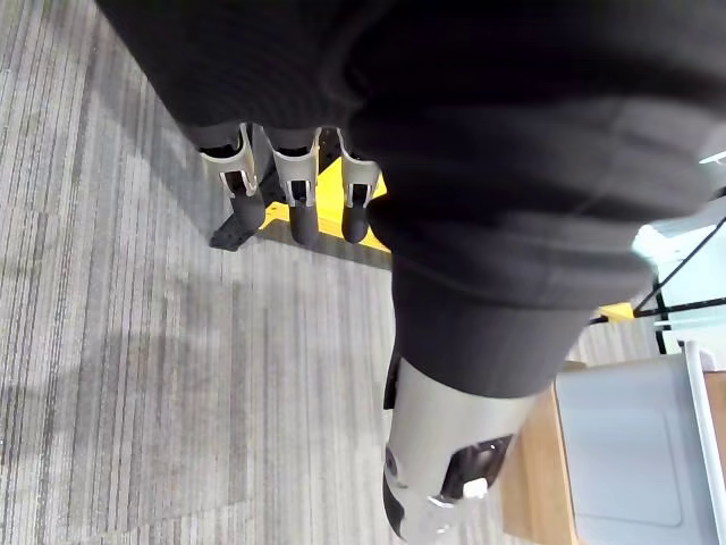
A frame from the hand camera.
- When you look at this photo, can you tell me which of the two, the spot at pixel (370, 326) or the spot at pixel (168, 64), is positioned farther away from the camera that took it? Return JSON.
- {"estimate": "spot at pixel (370, 326)"}
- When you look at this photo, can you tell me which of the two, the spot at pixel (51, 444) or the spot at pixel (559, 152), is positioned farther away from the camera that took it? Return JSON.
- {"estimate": "spot at pixel (51, 444)"}
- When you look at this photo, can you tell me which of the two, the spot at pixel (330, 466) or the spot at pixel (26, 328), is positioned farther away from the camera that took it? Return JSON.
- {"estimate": "spot at pixel (330, 466)"}
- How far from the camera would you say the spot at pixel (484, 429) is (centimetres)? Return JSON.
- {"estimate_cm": 7.7}
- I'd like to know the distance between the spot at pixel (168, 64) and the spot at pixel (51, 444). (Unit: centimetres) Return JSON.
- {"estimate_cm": 62.6}
